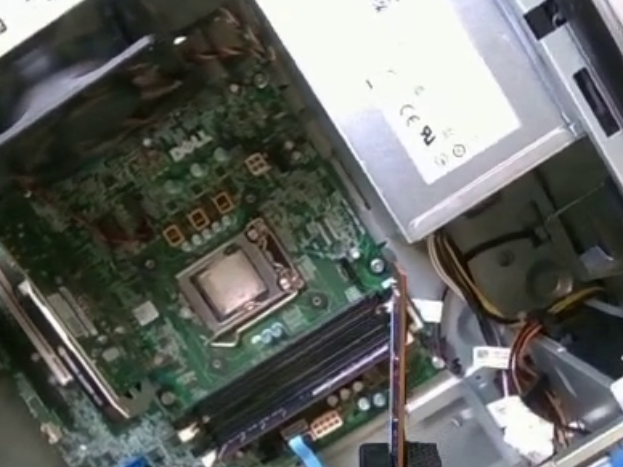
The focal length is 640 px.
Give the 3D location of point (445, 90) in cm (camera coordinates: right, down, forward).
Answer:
(5.2, -5.4, 24.7)

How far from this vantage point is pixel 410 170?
0.25m

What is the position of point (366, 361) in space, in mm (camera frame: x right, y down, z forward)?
(33, 77, 372)

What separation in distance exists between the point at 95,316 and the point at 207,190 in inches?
3.95

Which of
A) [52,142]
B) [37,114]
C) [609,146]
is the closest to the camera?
[609,146]

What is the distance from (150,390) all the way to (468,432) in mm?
205

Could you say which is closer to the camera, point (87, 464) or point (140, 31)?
point (140, 31)

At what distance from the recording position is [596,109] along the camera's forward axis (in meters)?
0.24

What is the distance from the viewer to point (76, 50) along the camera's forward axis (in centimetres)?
25.8

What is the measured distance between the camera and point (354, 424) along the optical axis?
401 mm

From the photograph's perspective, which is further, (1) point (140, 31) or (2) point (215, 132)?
(2) point (215, 132)

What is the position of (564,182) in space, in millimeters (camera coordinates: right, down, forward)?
(152, -31, 377)

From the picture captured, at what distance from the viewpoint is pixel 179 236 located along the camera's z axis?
1.294 ft

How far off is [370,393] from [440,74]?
0.708ft

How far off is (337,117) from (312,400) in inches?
7.54

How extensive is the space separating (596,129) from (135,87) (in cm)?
19.8

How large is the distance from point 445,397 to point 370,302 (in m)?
0.08

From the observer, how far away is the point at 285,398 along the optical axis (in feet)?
1.28

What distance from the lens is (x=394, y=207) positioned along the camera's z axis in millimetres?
250

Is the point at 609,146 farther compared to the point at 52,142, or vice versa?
the point at 52,142

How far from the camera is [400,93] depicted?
0.25 metres

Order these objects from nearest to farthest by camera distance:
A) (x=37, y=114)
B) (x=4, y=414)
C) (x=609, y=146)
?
(x=609, y=146), (x=37, y=114), (x=4, y=414)

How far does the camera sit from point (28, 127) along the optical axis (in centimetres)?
26.2
